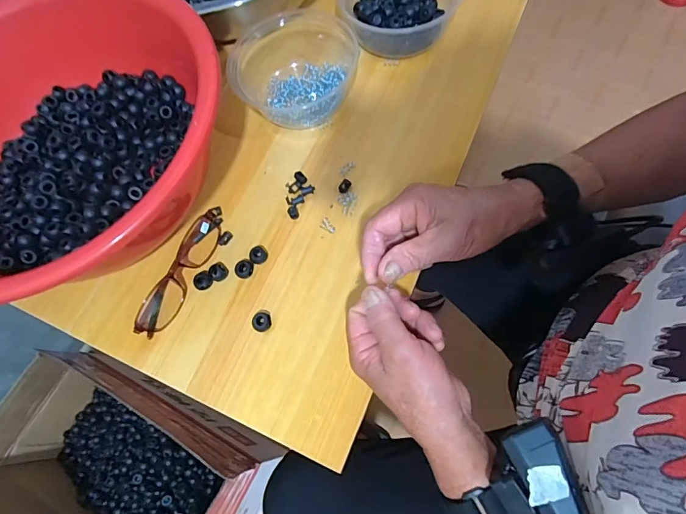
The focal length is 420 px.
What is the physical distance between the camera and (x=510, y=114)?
1.027m

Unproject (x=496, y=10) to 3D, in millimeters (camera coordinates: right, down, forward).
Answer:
(181, -290, 493)

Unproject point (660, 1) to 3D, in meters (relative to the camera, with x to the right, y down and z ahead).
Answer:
(0.804, -0.647, 1.059)

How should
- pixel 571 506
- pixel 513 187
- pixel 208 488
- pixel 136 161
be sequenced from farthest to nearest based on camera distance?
pixel 208 488
pixel 136 161
pixel 513 187
pixel 571 506

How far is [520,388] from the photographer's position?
13.85 inches

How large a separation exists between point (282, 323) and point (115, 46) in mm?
373

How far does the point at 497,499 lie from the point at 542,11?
1211 millimetres

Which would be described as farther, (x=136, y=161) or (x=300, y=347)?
(x=136, y=161)

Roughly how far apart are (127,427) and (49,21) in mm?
596

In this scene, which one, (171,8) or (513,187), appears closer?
(513,187)

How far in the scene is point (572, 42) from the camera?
3.503 ft

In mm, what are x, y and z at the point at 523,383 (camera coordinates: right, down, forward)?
(152, 107, 352)

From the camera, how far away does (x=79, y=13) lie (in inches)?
17.41

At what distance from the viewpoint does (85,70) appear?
48.9cm

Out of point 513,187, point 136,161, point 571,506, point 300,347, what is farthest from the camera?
point 136,161

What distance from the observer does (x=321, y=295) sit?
15.66 inches

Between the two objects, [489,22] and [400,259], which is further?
[489,22]

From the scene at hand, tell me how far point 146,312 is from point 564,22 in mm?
1212

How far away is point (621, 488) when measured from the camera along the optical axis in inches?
8.20

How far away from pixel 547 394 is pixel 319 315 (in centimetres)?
19.8

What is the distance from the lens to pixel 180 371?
0.388 meters

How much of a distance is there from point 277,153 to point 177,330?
21.3 centimetres

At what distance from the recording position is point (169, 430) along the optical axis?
0.576 metres
